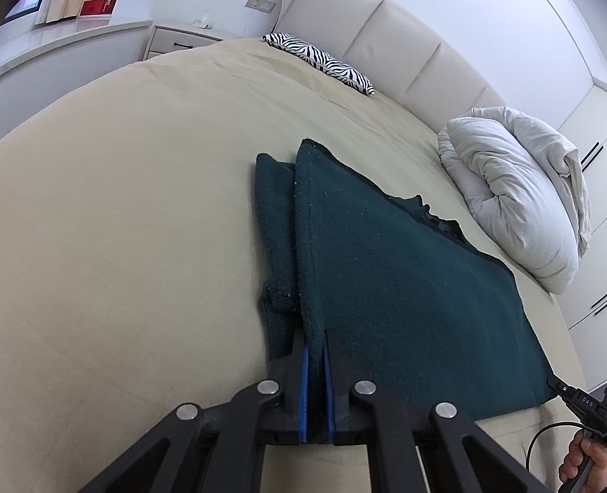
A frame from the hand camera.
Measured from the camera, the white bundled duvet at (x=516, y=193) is 48.4 centimetres away.
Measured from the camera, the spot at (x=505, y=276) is 32.8 centimetres away.
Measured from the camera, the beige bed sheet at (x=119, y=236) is 12.2 centimetres away.
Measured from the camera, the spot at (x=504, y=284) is 31.3 centimetres away.
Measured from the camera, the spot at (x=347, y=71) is 103.1 centimetres away.
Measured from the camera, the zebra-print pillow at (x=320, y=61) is 100.2 centimetres away.
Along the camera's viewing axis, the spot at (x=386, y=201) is 27.7 centimetres out.
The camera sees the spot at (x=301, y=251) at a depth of 15.7 centimetres.
